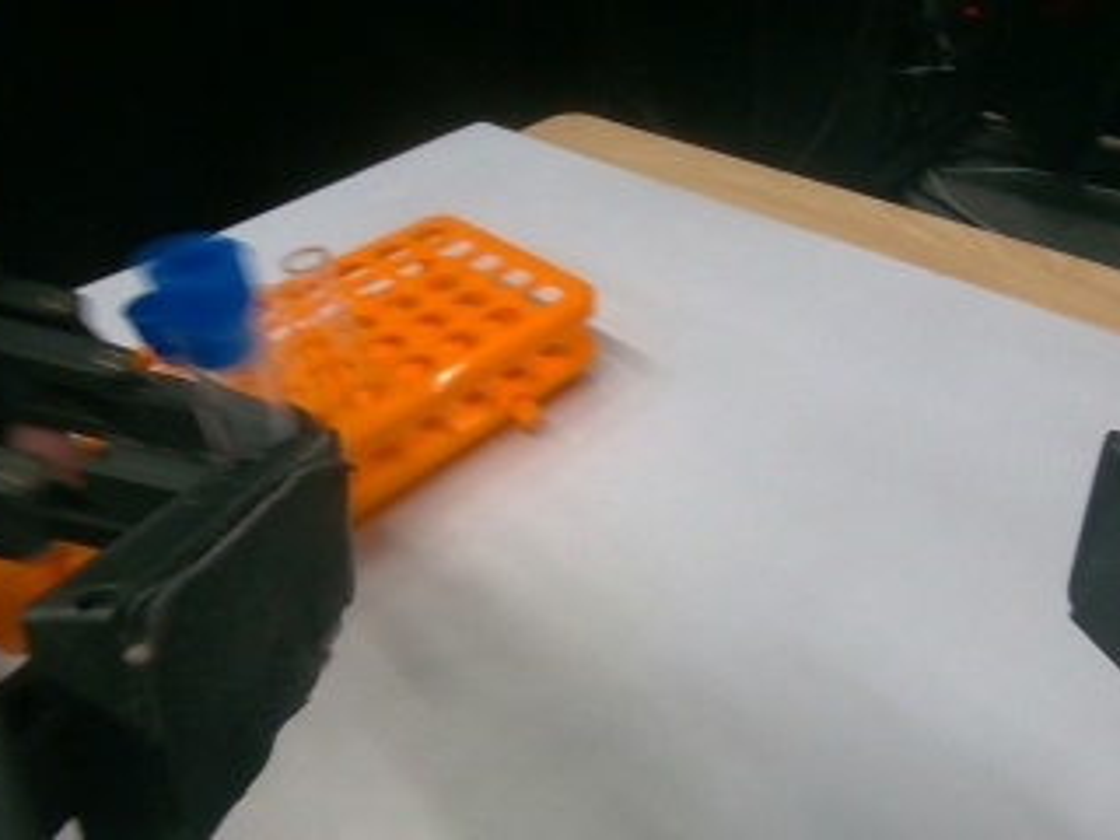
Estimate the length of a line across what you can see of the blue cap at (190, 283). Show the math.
Real span ≈ 2.2 cm
Edge pixels: (190, 236), (190, 362)
Apparent span = 362 - 236 = 126 px
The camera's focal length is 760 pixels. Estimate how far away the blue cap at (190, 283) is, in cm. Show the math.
Distance = focal length · real span / apparent span = 760 · 2.2 / 126 = 13.3 cm
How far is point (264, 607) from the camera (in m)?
0.07
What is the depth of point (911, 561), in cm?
27.4
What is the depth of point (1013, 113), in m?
1.81
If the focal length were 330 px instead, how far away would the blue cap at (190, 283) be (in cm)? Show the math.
Distance = focal length · real span / apparent span = 330 · 2.2 / 126 = 5.8 cm
